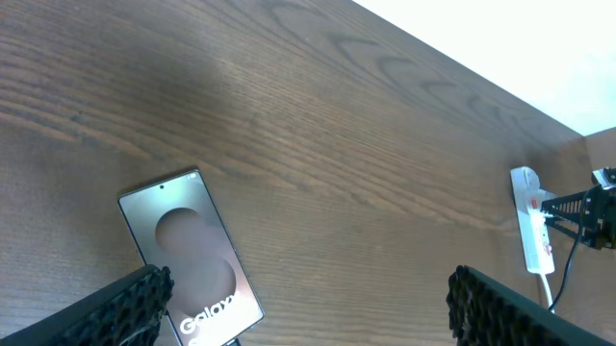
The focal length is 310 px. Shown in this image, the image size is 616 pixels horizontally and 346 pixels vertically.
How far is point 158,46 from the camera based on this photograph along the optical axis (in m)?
0.33

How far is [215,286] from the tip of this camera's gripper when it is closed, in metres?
0.23

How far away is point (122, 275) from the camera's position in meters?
0.27

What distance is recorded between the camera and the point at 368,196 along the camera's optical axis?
429mm

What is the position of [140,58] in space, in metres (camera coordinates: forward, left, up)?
(0.320, 0.176, 0.119)

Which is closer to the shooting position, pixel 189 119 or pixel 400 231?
pixel 189 119

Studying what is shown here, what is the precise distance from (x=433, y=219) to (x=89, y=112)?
461mm

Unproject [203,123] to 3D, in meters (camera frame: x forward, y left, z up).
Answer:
(0.337, 0.116, 0.054)

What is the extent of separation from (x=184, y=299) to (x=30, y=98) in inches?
8.59

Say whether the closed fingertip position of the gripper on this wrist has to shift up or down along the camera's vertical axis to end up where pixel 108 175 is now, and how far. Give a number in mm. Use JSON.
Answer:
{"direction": "up", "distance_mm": 32}

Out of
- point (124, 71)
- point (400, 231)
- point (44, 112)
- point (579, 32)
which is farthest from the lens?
point (579, 32)

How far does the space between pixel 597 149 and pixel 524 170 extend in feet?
1.57

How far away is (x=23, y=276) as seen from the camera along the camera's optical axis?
0.23 m

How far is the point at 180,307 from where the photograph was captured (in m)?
0.28

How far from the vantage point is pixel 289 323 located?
0.33 metres

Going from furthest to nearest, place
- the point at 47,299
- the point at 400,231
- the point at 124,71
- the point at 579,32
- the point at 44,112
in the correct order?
the point at 579,32, the point at 400,231, the point at 124,71, the point at 44,112, the point at 47,299

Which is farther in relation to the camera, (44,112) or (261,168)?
(261,168)

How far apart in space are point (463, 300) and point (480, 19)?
1.998 ft

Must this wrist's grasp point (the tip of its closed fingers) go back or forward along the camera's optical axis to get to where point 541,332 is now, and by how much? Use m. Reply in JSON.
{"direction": "back", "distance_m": 0.032}

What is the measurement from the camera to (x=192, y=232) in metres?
0.29

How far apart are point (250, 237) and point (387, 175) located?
0.23 m

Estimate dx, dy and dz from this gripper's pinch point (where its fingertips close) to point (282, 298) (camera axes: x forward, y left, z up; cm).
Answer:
(23.6, 2.9, -9.9)

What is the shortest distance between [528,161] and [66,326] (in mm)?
839

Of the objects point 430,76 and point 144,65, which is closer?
point 144,65

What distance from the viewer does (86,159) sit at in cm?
27.3

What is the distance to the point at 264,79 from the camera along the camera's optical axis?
392 millimetres

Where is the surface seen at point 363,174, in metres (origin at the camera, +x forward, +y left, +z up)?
(0.435, -0.073, -0.002)
